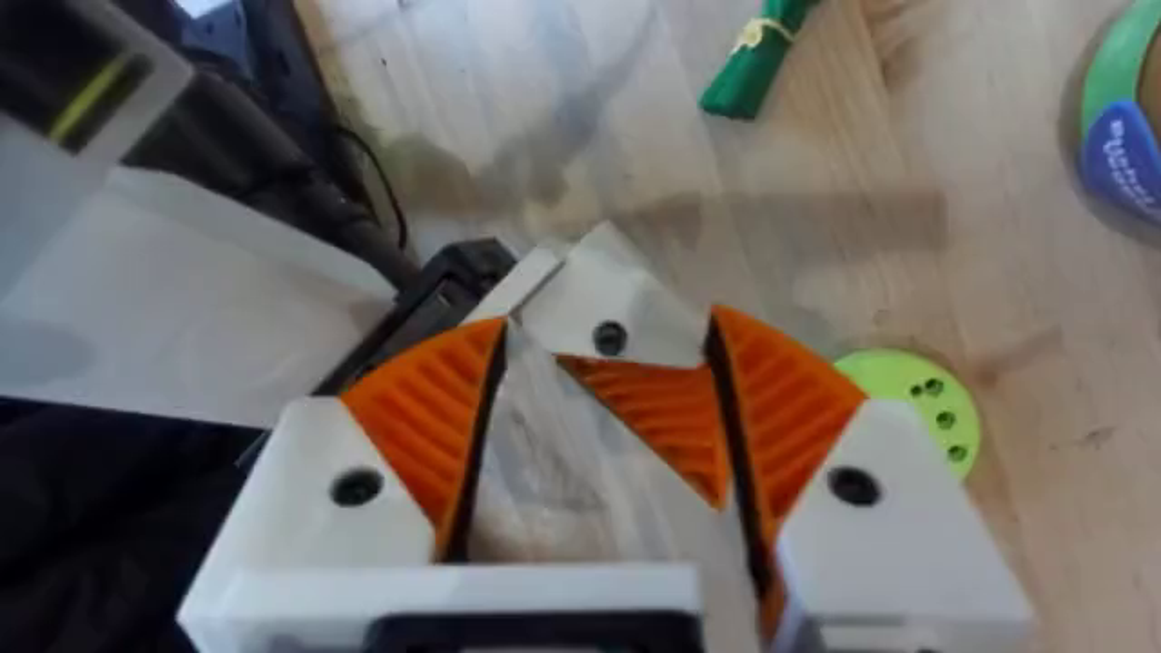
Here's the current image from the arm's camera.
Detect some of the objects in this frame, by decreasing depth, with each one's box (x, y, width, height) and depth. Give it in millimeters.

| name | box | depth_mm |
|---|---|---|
| lime green sanding disc | [834, 350, 147, 129] | 346 |
| green twist tie bundle | [700, 0, 118, 120] | 330 |

